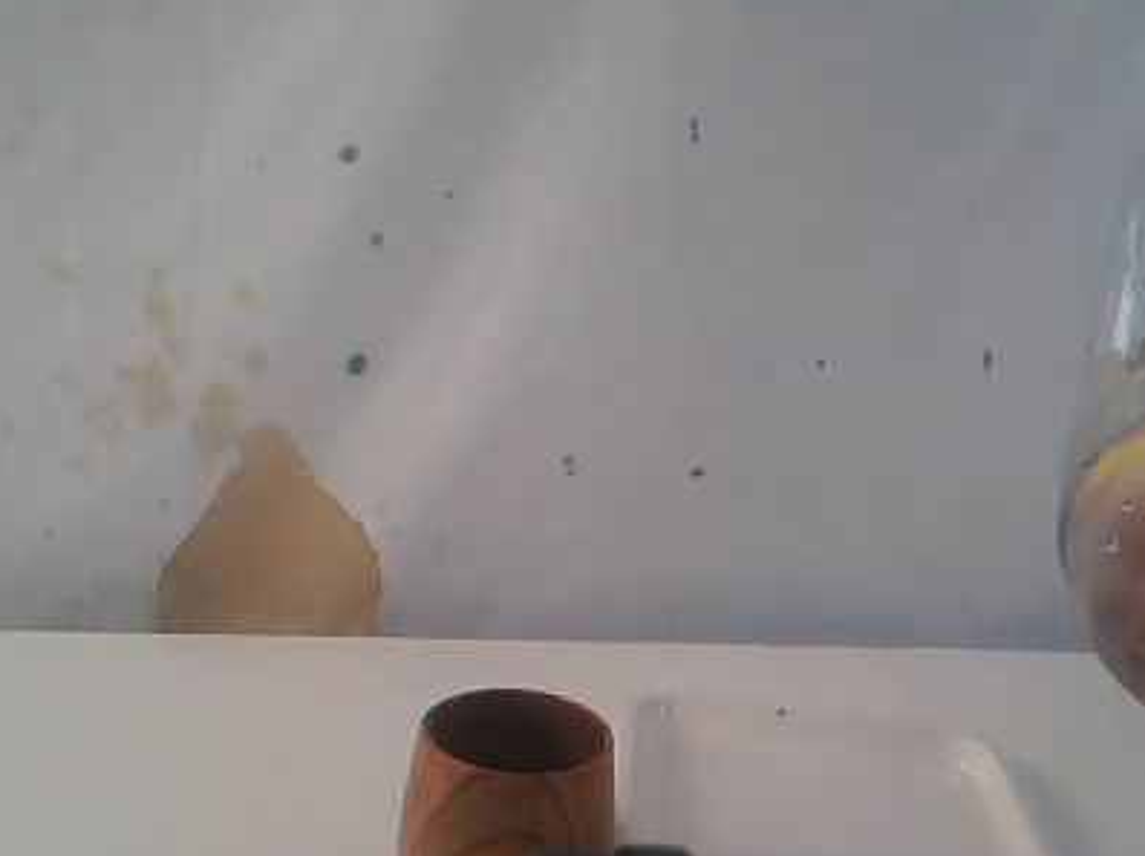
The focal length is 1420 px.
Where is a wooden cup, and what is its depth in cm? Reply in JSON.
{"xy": [485, 785], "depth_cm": 39.4}
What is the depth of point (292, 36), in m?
0.555
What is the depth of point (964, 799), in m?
0.540
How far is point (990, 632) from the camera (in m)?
0.705
